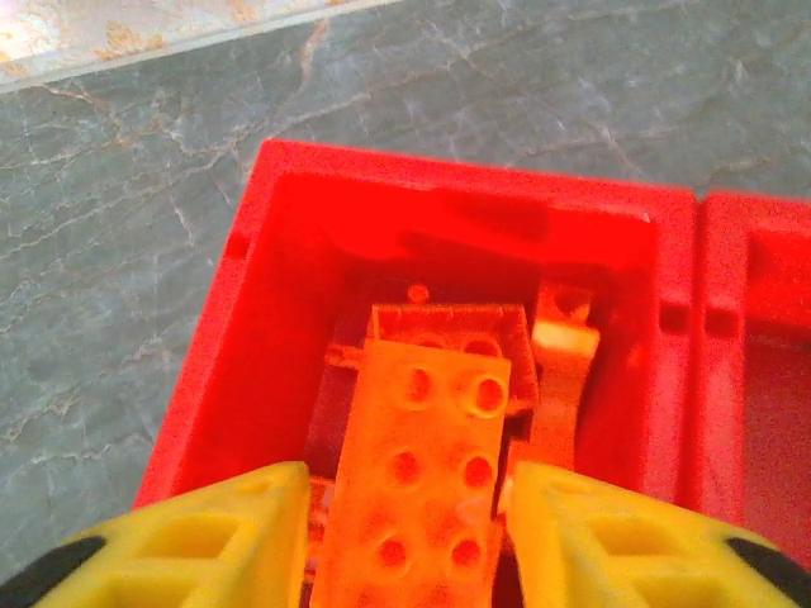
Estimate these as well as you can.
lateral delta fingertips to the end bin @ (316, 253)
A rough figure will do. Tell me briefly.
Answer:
Around 3 cm to the left.
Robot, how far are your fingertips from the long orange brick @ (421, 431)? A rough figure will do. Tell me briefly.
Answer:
Estimated at 4 cm.
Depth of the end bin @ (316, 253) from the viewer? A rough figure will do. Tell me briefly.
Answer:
17 cm from the camera.
